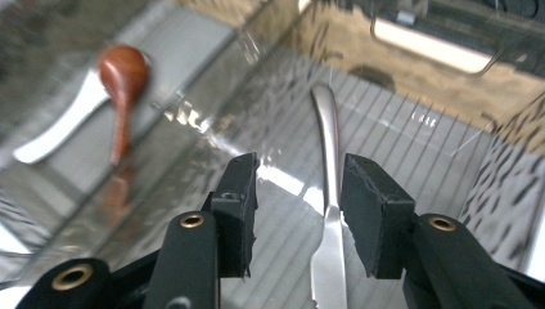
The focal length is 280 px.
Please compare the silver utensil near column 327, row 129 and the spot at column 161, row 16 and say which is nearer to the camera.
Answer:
silver utensil near column 327, row 129
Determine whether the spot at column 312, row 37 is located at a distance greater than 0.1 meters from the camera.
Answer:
yes
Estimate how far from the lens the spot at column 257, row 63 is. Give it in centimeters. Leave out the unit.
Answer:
21.2
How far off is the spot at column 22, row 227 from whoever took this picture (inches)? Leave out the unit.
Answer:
8.4
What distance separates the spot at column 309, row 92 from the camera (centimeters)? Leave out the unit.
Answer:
23.7
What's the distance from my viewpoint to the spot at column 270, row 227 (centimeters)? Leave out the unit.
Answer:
19.3
